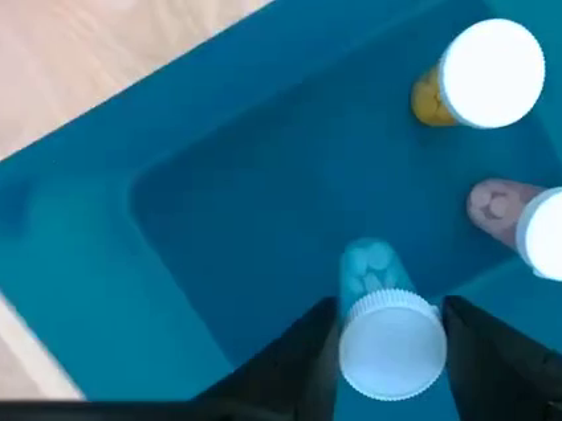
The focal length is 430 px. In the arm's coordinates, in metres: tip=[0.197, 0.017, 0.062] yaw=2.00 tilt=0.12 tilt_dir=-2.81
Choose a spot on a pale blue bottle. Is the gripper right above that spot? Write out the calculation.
Pale blue bottle: at (383, 323)
Where the gripper would land: (388, 312)
Gap right in the image ≈ -0.002 m
Gap up in the image ≈ 0.001 m
Image right, in the arm's axes = (cos(yaw), sin(yaw)) = (cos(2.00), sin(2.00)) = (-0.416, 0.909)
Image up, in the arm's axes = (-sin(yaw), cos(yaw)) = (-0.909, -0.416)
Move = gap right * image right + gap up * image up = -0.002 * (-0.416, 0.909) + 0.001 * (-0.909, -0.416) = (0.000, -0.002) m
New position = tip + move = (0.197, 0.017) + (0.000, -0.002) = (0.197, 0.015) m
Length of the move = sqrt(0.000^2 + (-0.002)^2) = 0.002 m
Lined up (within 0.02 m)? 0.002 < 0.02, so yes
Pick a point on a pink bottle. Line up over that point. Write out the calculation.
Pink bottle: at (544, 227)
Where the gripper would land: (388, 312)
Gap right in the image ≈ 0.043 m
Gap up in the image ≈ 0.020 m
Image right, in the arm's axes = (cos(yaw), sin(yaw)) = (cos(2.00), sin(2.00)) = (-0.416, 0.909)
Image up, in the arm's axes = (-sin(yaw), cos(yaw)) = (-0.909, -0.416)
Move = gap right * image right + gap up * image up = 0.043 * (-0.416, 0.909) + 0.020 * (-0.909, -0.416) = (-0.036, 0.031) m
New position = tip + move = (0.197, 0.017) + (-0.036, 0.031) = (0.161, 0.048) m
Length of the move = sqrt((-0.036)^2 + 0.031^2) = 0.048 m
Lined up already (within 0.02 m)? 0.048 >= 0.02, so no
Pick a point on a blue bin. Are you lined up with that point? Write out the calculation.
Blue bin: at (81, 250)
Where the gripper would land: (388, 312)
Gap right in the image ≈ -0.098 m
Gap up in the image ≈ 0.005 m
Image right, in the arm's axes = (cos(yaw), sin(yaw)) = (cos(2.00), sin(2.00)) = (-0.416, 0.909)
Image up, in the arm's axes = (-sin(yaw), cos(yaw)) = (-0.909, -0.416)
Move = gap right * image right + gap up * image up = -0.098 * (-0.416, 0.909) + 0.005 * (-0.909, -0.416) = (0.036, -0.091) m
New position = tip + move = (0.197, 0.017) + (0.036, -0.091) = (0.233, -0.074) m
Length of the move = sqrt(0.036^2 + (-0.091)^2) = 0.098 m
Lined up (within 0.02 m)? 0.098 >= 0.02, so no
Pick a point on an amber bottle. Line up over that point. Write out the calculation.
Amber bottle: at (477, 78)
Where the gripper would land: (388, 312)
Gap right in the image ≈ 0.022 m
Gap up in the image ≈ 0.057 m
Image right, in the arm's axes = (cos(yaw), sin(yaw)) = (cos(2.00), sin(2.00)) = (-0.416, 0.909)
Image up, in the arm's axes = (-sin(yaw), cos(yaw)) = (-0.909, -0.416)
Move = gap right * image right + gap up * image up = 0.022 * (-0.416, 0.909) + 0.057 * (-0.909, -0.416) = (-0.061, -0.004) m
New position = tip + move = (0.197, 0.017) + (-0.061, -0.004) = (0.136, 0.013) m
Length of the move = sqrt((-0.061)^2 + (-0.004)^2) = 0.061 m
Lined up already (within 0.02 m)? 0.061 >= 0.02, so no
